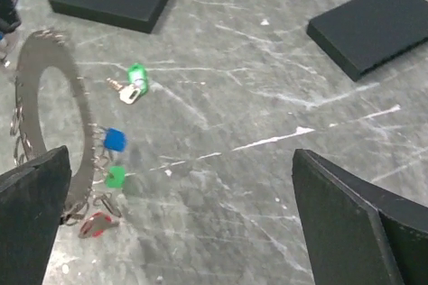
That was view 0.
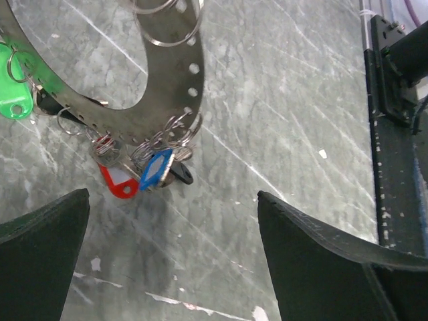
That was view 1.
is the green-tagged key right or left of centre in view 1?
Left
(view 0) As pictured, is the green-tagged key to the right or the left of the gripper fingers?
Left
